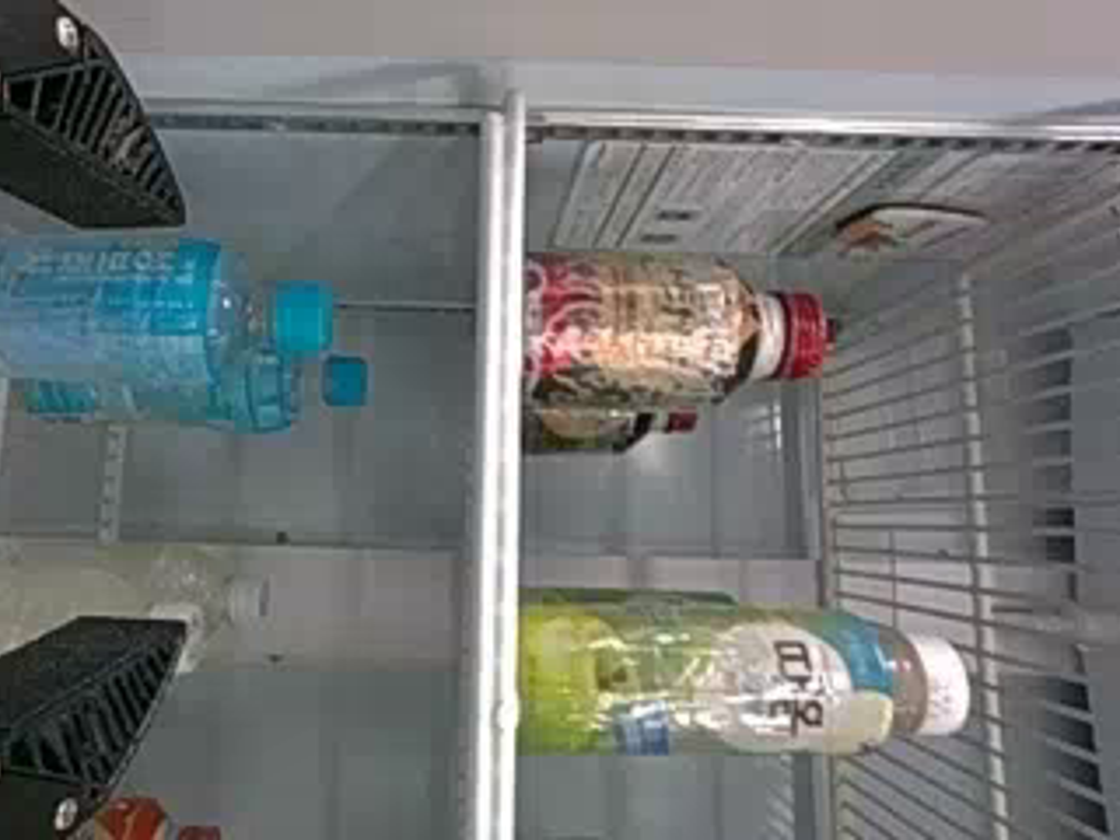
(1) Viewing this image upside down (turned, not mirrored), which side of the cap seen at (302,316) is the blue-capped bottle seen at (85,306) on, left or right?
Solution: right
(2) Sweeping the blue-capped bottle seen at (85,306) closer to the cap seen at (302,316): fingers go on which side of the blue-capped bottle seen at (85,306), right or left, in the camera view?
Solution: left
